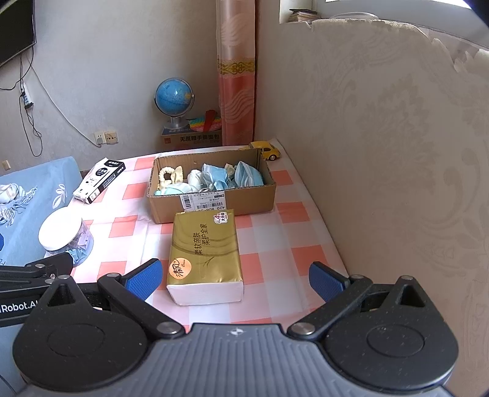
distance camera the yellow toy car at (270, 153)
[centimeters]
57.9 centimeters
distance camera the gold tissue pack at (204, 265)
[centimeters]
28.7 centimeters
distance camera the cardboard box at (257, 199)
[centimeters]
41.5 centimeters
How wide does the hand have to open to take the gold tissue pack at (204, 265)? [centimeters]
9.5 centimeters
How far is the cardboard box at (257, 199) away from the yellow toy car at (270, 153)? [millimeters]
214 millimeters
